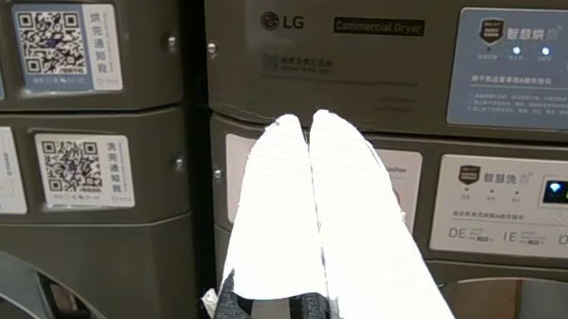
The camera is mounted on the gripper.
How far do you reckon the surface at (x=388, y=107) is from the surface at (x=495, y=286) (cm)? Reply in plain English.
Roughly 22.6 centimetres.
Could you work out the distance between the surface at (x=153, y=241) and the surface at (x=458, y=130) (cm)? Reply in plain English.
Roughly 35.4 centimetres.
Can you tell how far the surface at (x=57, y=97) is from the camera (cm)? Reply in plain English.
The depth is 60.4 centimetres.
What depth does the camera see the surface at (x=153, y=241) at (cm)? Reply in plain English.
Looks like 68.4 centimetres.
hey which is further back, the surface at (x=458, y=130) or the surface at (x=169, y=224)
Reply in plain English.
The surface at (x=169, y=224).
